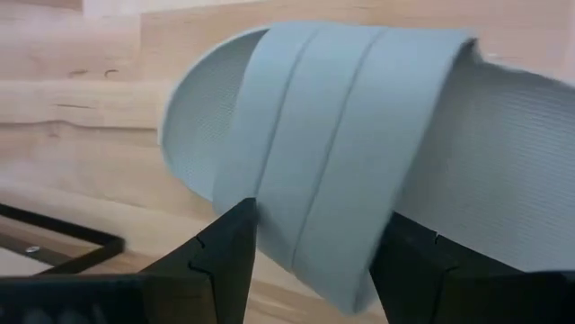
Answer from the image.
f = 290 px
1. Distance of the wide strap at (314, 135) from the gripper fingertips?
Distance is 1.2 in.
